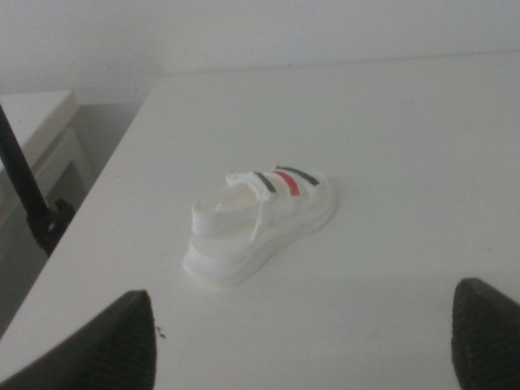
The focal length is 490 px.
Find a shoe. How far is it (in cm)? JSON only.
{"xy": [260, 225], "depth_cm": 32.5}
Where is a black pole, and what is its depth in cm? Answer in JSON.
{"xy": [0, 129], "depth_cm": 43.2}
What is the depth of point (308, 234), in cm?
35.4
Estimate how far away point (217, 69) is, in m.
0.621
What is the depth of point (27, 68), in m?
0.627
